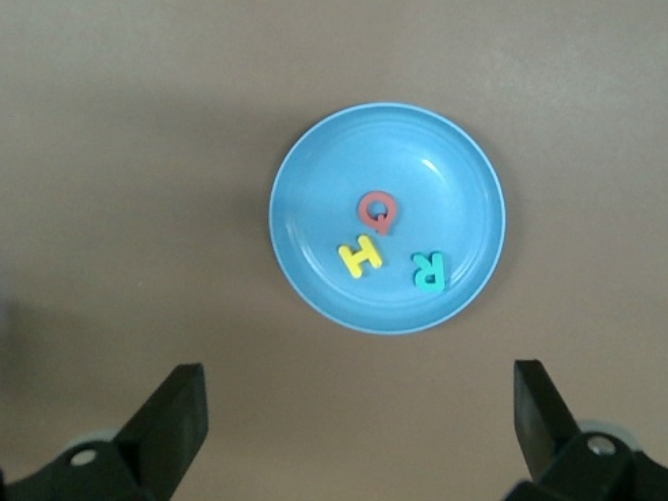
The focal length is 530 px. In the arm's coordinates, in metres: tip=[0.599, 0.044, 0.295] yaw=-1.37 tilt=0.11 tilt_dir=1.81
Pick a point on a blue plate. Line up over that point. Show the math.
Blue plate: at (436, 256)
Going straight down, the gripper lands at: (416, 206)
Error right in the picture ≈ 0.018 m
Error up in the picture ≈ -0.042 m
Picture right, in the arm's axes = (cos(yaw), sin(yaw)) = (cos(-1.37), sin(-1.37)) = (0.199, -0.980)
Picture up, in the arm's axes = (-sin(yaw), cos(yaw)) = (0.980, 0.199)
Move = error right · picture right + error up · picture up = 0.018 · (0.199, -0.980) + (-0.042) · (0.980, 0.199) = (-0.038, -0.026) m
Target = tip + move = (0.599, 0.044) + (-0.038, -0.026) = (0.561, 0.018) m
Distance to move = √((-0.038)² + (-0.026)²) = 0.046 m
Lined up before moving (within 0.02 m)? 0.046 ≥ 0.02, so no
